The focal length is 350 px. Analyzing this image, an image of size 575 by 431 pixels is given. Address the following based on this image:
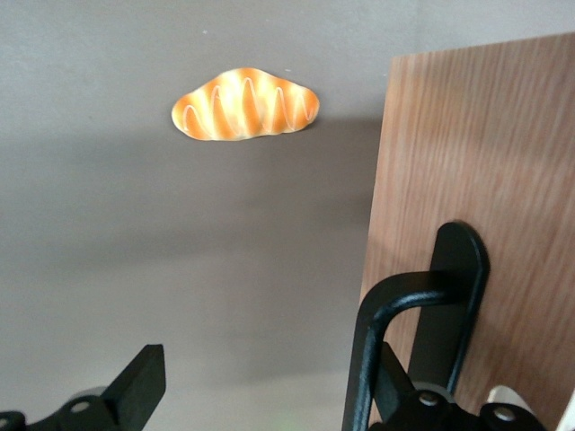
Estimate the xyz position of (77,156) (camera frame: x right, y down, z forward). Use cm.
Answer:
(-20.8, -6.3, 33.9)

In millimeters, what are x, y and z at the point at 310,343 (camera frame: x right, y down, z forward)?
(26, 162, 459)

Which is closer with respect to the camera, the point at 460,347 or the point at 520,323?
the point at 520,323

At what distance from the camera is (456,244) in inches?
5.56

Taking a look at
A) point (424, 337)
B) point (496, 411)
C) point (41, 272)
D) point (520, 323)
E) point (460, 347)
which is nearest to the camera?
point (496, 411)

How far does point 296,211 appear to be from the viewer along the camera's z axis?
38.7 cm

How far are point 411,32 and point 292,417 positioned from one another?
1.688 feet

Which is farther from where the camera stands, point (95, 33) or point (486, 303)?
point (95, 33)

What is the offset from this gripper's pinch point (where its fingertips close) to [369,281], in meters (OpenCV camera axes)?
(0.064, -0.013, 0.064)

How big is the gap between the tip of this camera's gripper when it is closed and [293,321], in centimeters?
29.0

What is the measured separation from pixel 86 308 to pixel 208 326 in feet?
0.47

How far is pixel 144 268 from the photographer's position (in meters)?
0.39

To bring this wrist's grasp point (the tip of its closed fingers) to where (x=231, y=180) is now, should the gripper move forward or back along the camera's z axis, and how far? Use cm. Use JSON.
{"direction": "forward", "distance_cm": 20.2}

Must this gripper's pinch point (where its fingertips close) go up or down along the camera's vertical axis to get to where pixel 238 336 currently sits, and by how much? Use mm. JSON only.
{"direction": "down", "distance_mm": 94}

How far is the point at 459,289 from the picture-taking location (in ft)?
0.46

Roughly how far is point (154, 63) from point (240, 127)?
99mm

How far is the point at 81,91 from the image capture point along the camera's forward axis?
31.9cm

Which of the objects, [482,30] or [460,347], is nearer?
[460,347]

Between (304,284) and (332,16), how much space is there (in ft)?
0.94

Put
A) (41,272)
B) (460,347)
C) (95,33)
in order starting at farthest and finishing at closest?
(41,272) > (95,33) > (460,347)

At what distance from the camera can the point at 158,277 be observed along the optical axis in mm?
398

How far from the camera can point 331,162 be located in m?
0.37

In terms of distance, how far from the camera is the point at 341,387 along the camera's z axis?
1.630 feet

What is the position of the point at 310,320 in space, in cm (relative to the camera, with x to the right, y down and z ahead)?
(2.6, 12.7, 44.4)

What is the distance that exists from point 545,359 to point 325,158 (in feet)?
0.94

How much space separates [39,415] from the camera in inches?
17.84

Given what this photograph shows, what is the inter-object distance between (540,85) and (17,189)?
1.383ft
